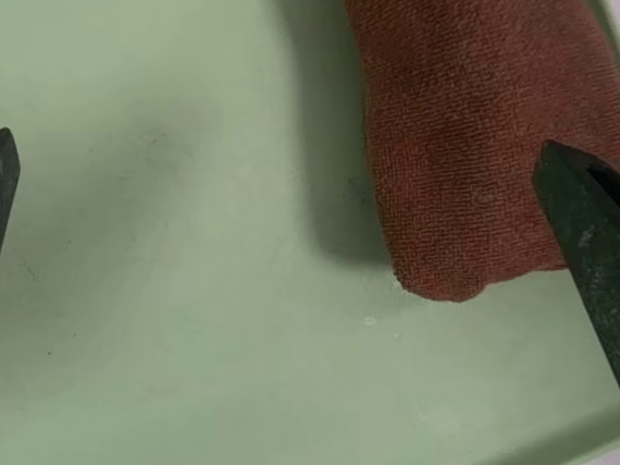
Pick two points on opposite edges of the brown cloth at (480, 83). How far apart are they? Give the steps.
Actual size ≈ 7.2 cm
Endpoints: (364, 108), (613, 55)
Size in pixels = sqrt((613 - 364)^2 + (108 - 55)^2) = 255 px
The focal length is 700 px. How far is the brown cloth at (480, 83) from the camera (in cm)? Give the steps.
Depth = focal length * actual size / size in pixels = 700 * 7.2 / 255 = 19.8 cm
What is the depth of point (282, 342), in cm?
23.7
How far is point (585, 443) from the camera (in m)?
0.250
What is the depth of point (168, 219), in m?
0.234
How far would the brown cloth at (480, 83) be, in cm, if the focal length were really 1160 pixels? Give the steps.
Depth = focal length * actual size / size in pixels = 1160 * 7.2 / 255 = 32.8 cm
